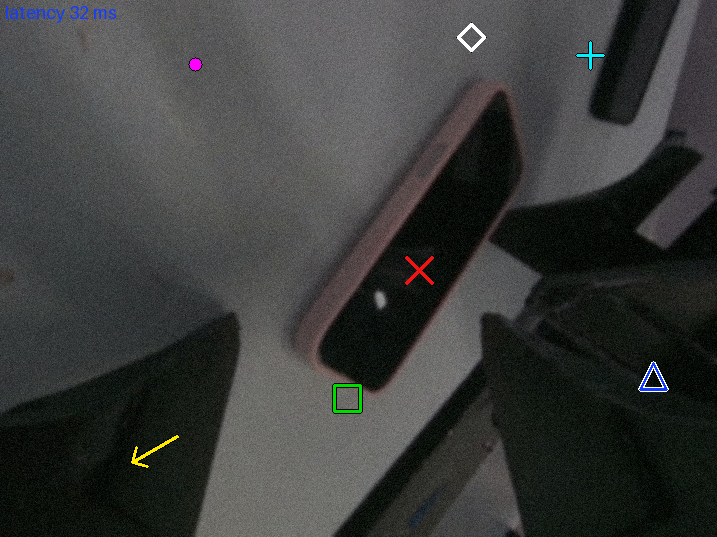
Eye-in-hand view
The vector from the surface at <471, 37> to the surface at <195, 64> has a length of 12.5 centimeters.
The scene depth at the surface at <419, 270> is 20.4 centimeters.
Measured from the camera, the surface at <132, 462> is 8.3 centimeters away.
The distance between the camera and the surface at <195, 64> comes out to 11.1 centimeters.
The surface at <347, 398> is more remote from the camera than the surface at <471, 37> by 3.9 centimeters.
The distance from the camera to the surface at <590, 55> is 27.5 centimeters.
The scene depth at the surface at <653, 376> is 16.9 centimeters.
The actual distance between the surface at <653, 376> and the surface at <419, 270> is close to 10.3 centimeters.
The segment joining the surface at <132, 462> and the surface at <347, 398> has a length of 14.9 centimeters.
